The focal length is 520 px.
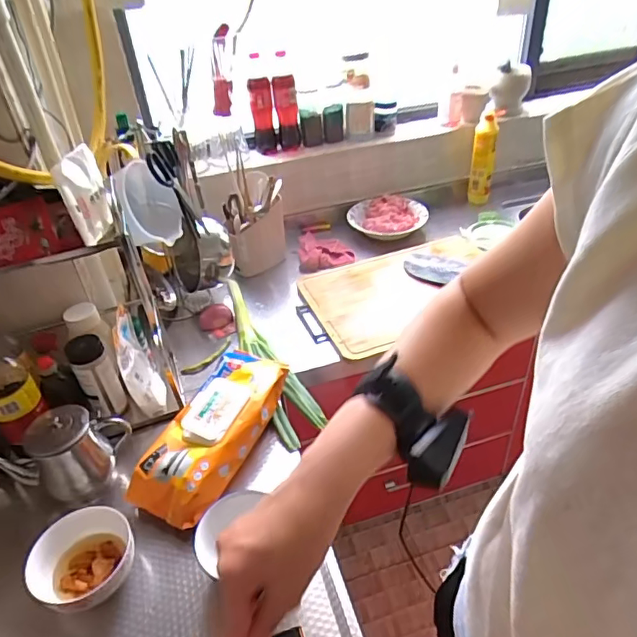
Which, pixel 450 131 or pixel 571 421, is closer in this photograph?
pixel 571 421

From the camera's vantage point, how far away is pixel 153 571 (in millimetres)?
700

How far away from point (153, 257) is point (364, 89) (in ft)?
2.435

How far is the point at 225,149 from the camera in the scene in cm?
138.9

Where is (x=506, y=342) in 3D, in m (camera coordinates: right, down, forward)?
(0.170, 0.022, 0.472)

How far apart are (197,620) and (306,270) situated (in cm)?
78.3

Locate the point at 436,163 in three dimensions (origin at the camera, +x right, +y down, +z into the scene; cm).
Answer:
(33.8, -44.5, 149.6)

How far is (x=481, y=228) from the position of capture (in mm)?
1361

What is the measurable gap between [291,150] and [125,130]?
0.556 meters

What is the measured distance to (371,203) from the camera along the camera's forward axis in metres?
1.465

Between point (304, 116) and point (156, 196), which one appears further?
point (304, 116)

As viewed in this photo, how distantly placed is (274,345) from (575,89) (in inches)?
47.65

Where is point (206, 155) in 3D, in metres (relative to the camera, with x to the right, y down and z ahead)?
(-0.292, -0.426, 1.362)

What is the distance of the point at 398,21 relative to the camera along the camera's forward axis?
113.4 centimetres

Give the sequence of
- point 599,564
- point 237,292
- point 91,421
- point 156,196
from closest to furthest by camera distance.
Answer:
point 599,564 < point 91,421 < point 156,196 < point 237,292

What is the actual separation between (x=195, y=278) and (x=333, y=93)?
678 mm

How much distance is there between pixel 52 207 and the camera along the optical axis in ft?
2.479

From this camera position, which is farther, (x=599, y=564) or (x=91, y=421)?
(x=91, y=421)

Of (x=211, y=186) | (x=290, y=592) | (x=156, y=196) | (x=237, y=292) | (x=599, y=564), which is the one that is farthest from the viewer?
(x=211, y=186)

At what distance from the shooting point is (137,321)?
931 mm

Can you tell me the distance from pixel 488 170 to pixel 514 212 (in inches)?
5.62

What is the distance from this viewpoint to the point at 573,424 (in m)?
0.245

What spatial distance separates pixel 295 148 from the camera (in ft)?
4.816
